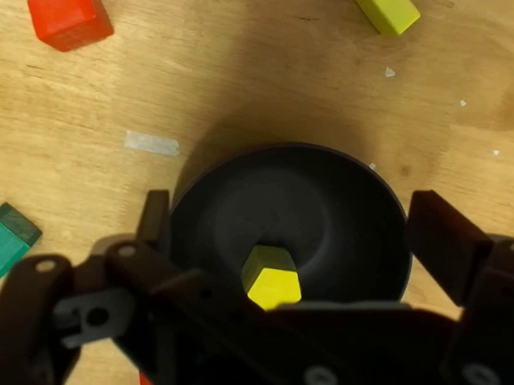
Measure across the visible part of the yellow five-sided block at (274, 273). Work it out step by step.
Real size ≈ 4.3 cm
Opposite edges: (242, 283), (295, 268)
Apparent size = √((295 − 242)² + (283 − 268)²) = 55 px
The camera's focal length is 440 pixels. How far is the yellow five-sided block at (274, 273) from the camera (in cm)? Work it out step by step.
Depth = focal length × real size / apparent size = 440 × 4.3 / 55 = 34.4 cm
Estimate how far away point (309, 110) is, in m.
0.33
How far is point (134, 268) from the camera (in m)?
0.11
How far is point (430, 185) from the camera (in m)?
0.35
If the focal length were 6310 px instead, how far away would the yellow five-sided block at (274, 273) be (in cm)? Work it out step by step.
Depth = focal length × real size / apparent size = 6310 × 4.3 / 55 = 493.3 cm
